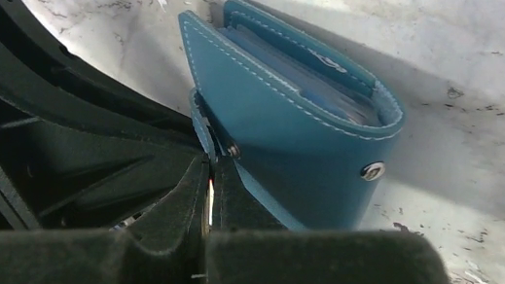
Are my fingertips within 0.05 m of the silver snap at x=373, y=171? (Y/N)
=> N
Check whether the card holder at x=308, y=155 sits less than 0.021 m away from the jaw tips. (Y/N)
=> N
